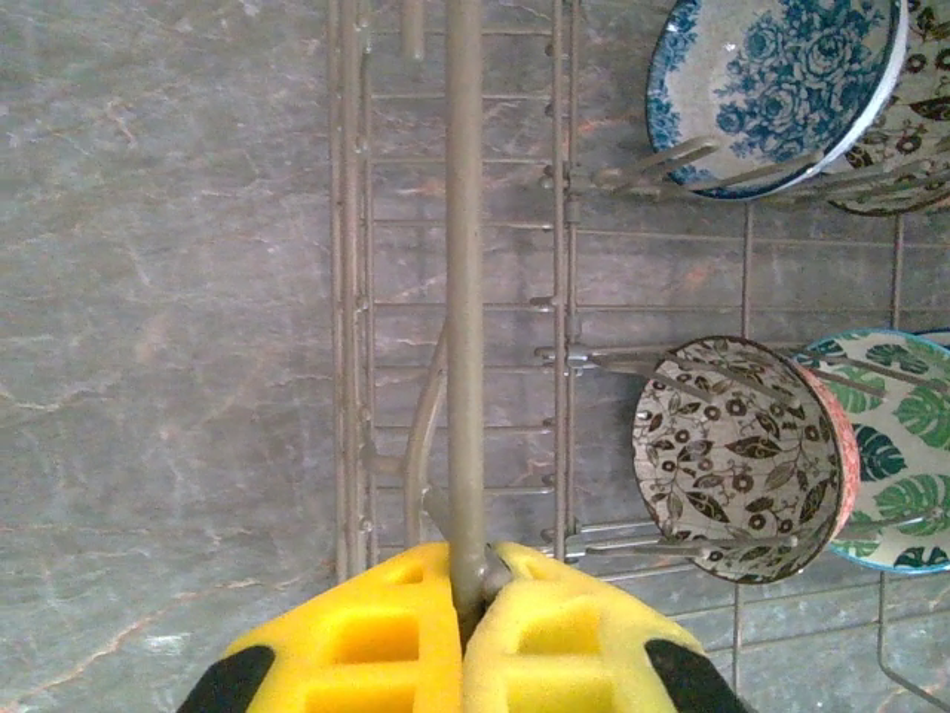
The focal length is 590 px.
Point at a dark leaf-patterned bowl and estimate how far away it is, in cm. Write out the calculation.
Pixel: (739, 467)
Edge pixels: (682, 346), (795, 574)
Size in pixels = sqrt((795 - 682)^2 + (574 - 346)^2) = 254 px
Actual size: about 12.3 cm
Depth = focal length * actual size / size in pixels = 590 * 12.3 / 254 = 28.6 cm
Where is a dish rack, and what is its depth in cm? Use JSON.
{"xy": [380, 456], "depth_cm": 30.8}
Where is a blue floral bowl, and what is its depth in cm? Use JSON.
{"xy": [739, 85], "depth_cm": 30.3}
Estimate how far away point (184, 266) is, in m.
0.283
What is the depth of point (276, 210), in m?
0.293
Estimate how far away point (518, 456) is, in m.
0.333
